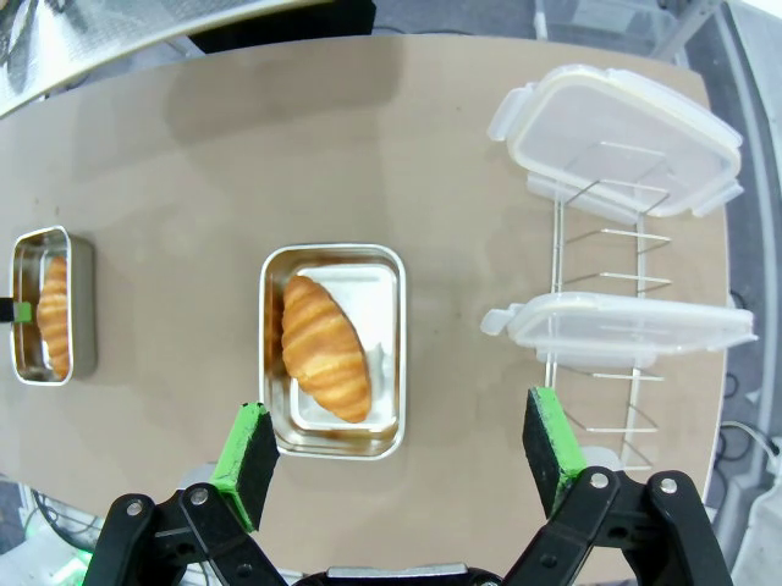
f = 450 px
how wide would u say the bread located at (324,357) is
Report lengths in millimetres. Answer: 70 mm.
